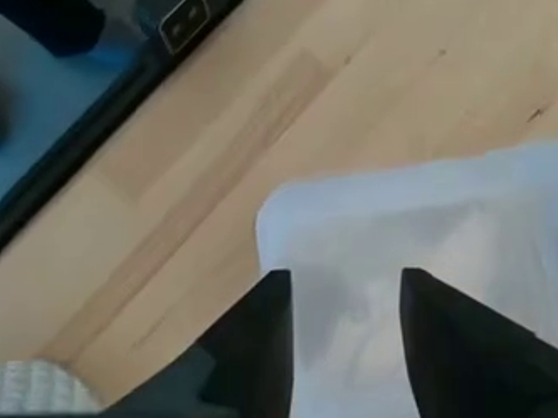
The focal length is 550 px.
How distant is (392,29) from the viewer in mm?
435

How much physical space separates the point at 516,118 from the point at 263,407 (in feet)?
1.348

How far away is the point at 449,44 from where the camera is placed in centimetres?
43.1

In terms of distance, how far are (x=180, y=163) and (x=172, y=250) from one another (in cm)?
6.7

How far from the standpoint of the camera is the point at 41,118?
3.908 ft

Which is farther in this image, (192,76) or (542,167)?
(192,76)

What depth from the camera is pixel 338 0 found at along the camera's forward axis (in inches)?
17.31

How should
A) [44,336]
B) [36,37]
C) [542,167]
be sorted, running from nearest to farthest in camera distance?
[542,167], [44,336], [36,37]

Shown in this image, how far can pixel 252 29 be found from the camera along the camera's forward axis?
43.7 centimetres

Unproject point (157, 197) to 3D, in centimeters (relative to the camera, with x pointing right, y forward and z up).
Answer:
(-9.1, 41.6, 0.9)

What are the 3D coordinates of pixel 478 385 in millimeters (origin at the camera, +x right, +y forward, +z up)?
(26, 71, -23)

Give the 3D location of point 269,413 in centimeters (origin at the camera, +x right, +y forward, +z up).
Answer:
(-0.1, 7.5, -2.8)

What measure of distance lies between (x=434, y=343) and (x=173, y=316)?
33.5 centimetres

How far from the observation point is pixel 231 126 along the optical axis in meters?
0.424

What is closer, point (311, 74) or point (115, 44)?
point (311, 74)

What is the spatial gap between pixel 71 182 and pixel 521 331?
15.50 inches

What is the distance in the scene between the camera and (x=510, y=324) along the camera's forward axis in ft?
0.263

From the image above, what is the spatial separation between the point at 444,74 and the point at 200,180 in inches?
8.21

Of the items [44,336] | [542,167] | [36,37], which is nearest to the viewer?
[542,167]

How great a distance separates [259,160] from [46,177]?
0.159 m

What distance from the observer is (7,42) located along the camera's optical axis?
1.222 m

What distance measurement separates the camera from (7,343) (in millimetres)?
398

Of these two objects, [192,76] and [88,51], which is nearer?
[192,76]
